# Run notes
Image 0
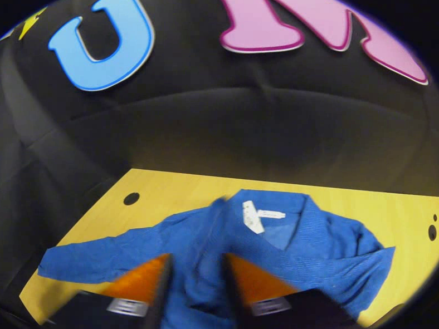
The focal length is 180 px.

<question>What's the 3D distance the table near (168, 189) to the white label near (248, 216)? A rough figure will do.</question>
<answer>~244 mm</answer>
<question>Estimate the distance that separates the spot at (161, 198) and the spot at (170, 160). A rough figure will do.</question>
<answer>124 mm</answer>
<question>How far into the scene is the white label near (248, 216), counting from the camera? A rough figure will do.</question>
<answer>It's about 338 mm away.</answer>
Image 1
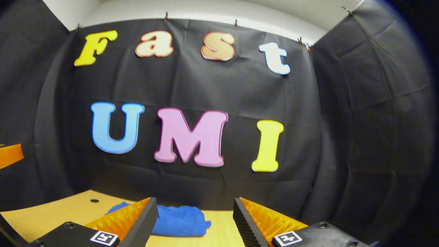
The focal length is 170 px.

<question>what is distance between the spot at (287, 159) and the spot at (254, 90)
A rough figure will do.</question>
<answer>Best guess: 488 mm.</answer>
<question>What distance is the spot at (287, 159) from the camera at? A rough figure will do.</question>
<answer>865 mm.</answer>
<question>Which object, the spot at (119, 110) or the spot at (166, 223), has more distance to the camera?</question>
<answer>I think the spot at (119, 110).</answer>
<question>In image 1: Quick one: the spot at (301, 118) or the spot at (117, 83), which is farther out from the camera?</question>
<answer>It would be the spot at (301, 118).</answer>
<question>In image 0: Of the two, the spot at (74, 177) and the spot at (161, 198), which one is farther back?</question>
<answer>The spot at (74, 177) is the more distant one.</answer>
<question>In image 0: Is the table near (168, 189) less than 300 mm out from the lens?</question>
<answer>No.</answer>
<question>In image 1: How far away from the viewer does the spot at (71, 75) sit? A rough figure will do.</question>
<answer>Maybe 687 mm.</answer>
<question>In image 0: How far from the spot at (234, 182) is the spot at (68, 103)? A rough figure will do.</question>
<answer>Straight line: 567 mm.</answer>
